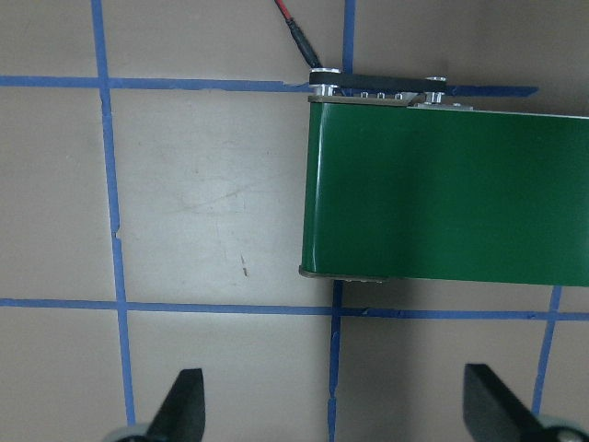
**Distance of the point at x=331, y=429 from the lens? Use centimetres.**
Its depth is about 51.7 centimetres.

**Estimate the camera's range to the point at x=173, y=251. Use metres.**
That's 0.464 metres.

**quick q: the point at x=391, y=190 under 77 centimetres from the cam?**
yep

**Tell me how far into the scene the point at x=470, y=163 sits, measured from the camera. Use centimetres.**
That's 36.7 centimetres.

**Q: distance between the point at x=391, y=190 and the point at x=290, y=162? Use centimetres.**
roughly 11.6 centimetres

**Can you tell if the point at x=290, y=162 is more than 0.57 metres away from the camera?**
nope

